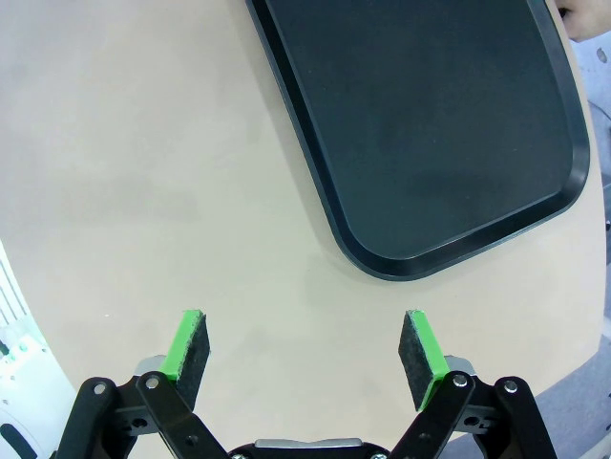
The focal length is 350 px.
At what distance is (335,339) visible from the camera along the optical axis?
0.281 metres

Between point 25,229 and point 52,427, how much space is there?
0.946ft

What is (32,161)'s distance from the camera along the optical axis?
0.752 feet

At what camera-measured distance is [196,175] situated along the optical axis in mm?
244

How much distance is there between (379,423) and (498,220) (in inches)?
8.82

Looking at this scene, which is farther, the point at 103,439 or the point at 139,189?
the point at 139,189

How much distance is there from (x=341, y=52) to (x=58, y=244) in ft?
0.923

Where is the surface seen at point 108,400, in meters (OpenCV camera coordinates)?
(-0.057, 0.046, 0.080)

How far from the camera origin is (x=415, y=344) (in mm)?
118

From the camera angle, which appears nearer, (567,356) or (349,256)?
(349,256)

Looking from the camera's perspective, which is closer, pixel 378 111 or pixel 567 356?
pixel 378 111

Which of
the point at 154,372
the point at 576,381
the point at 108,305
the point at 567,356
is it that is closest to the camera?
the point at 154,372

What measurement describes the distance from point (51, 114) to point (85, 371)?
244 mm

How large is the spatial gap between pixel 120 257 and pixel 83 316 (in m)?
0.077

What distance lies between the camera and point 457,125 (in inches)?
9.60

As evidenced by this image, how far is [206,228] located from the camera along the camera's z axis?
0.253 metres

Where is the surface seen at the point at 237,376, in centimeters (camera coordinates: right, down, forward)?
(-6.1, 12.1, 28.4)

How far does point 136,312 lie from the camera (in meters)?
0.265

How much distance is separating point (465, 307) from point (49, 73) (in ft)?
1.392

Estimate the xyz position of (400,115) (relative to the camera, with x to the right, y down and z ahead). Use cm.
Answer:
(7.0, -9.2, 24.0)

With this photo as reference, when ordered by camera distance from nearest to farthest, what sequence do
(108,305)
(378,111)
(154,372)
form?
1. (154,372)
2. (378,111)
3. (108,305)

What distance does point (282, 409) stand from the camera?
0.296 metres

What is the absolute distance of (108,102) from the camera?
0.226m
